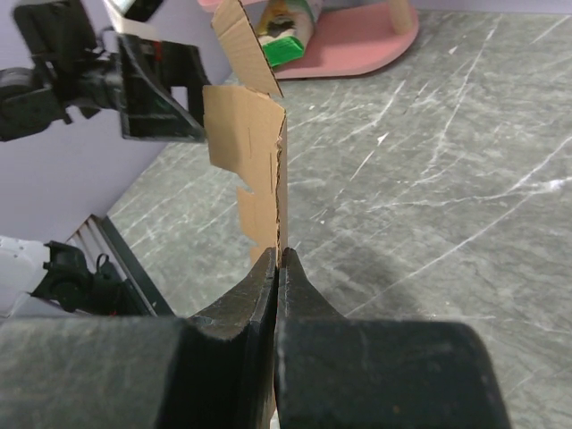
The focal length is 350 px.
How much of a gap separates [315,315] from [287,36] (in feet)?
2.186

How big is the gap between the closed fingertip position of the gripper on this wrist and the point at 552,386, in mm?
314

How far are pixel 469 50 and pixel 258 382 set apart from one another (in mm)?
634

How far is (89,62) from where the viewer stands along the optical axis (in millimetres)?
379

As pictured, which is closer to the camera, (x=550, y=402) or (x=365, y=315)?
(x=550, y=402)

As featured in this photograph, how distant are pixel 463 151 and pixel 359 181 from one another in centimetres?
14.4

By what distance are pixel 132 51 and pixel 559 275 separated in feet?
1.538

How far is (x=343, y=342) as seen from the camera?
3.2 cm

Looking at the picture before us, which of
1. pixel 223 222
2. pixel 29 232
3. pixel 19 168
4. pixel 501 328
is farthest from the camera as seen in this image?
pixel 29 232

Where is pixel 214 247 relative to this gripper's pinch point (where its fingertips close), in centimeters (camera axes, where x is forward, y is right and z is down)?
(44.4, -12.6, 4.0)

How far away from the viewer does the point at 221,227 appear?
2.005 ft

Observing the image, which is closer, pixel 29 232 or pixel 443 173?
pixel 443 173

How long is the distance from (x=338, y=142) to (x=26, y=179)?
64.6 centimetres

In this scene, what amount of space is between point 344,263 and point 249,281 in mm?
374

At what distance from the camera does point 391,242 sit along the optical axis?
44.8 centimetres

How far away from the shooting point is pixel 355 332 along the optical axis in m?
0.033

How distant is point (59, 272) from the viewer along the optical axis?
528 millimetres

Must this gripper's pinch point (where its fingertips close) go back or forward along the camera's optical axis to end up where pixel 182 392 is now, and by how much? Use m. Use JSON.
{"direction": "back", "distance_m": 0.115}

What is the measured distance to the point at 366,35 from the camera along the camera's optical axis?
0.647 metres

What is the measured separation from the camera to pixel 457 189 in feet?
1.451

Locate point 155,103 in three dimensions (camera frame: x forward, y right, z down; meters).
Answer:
(0.351, -0.137, -0.110)

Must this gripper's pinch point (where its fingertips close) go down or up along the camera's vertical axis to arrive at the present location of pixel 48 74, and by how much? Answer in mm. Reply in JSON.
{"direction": "up", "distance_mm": 165}

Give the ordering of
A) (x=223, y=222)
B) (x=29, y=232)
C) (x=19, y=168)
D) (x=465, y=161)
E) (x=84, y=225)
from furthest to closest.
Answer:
(x=84, y=225), (x=29, y=232), (x=19, y=168), (x=223, y=222), (x=465, y=161)

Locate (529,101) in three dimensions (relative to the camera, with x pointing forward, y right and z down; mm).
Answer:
(458, 312, -146)

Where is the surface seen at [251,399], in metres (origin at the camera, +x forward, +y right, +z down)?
(0.065, -0.008, 0.035)

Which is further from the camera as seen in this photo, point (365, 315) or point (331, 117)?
point (331, 117)

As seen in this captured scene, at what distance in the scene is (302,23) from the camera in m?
0.664
